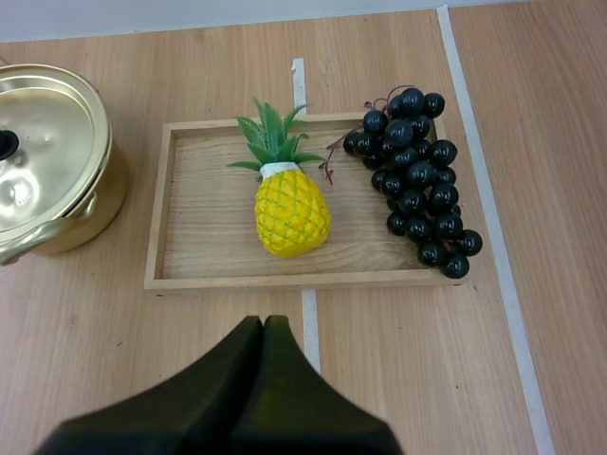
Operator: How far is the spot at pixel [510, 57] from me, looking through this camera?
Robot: Close to 381 mm.
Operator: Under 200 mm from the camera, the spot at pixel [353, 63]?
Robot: no
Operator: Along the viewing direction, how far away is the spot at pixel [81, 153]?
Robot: The spot at pixel [81, 153] sits about 288 mm away.
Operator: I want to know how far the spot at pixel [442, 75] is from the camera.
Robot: Somewhere near 379 mm.
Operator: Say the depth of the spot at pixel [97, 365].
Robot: Roughly 302 mm.
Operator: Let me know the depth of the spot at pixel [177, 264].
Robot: Roughly 318 mm.
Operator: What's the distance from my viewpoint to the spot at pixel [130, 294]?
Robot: About 321 mm.
